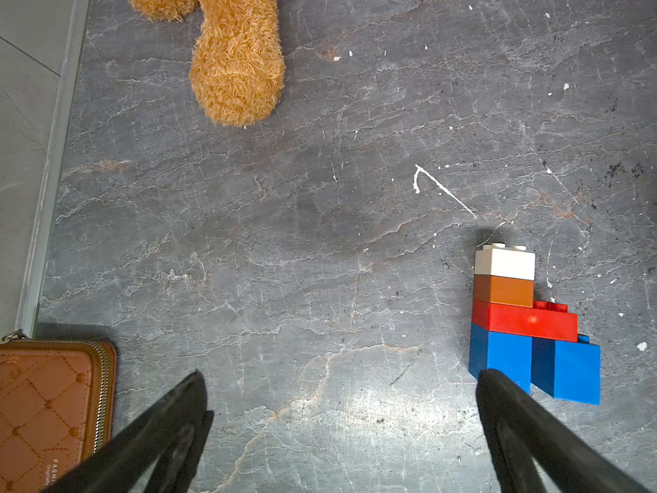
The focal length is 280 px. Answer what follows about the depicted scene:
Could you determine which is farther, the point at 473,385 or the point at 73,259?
the point at 73,259

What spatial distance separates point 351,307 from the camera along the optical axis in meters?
0.243

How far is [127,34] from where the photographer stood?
291 millimetres

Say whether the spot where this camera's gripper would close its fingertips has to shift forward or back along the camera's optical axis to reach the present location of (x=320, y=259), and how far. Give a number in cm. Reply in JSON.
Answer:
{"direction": "forward", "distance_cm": 15.3}

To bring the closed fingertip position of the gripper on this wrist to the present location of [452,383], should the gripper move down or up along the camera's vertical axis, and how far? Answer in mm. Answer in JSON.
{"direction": "down", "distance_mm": 60}

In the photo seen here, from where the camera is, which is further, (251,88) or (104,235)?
(104,235)

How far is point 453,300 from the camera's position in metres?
0.233

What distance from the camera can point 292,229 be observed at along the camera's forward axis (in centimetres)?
25.5

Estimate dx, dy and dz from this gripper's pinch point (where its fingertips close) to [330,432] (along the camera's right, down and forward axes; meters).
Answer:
(-0.003, 0.099, 0.141)

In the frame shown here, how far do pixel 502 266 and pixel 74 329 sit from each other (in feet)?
1.234

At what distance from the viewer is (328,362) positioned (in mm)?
242

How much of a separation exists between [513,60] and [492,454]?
0.981 feet

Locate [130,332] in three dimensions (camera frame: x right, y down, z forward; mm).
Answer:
(-178, 73, 265)

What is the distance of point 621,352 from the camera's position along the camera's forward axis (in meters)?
0.215

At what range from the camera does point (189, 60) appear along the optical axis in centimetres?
28.1

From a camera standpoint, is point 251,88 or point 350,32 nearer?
point 251,88

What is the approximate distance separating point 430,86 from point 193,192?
24.3cm

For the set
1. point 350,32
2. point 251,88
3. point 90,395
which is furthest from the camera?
point 350,32

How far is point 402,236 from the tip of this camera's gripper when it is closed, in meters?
0.167

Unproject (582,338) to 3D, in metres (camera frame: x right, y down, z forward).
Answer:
(0.197, 0.066, 0.204)

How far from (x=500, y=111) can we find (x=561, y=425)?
25.6 centimetres

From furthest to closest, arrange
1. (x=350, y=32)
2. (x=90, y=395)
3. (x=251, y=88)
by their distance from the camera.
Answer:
(x=350, y=32) > (x=90, y=395) > (x=251, y=88)

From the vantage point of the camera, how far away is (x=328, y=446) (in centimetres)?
23.7

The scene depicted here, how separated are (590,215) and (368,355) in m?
0.223

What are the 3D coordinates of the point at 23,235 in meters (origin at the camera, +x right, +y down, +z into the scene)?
(-0.343, -0.012, 0.332)

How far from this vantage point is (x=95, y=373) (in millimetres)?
240

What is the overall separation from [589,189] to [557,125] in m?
0.060
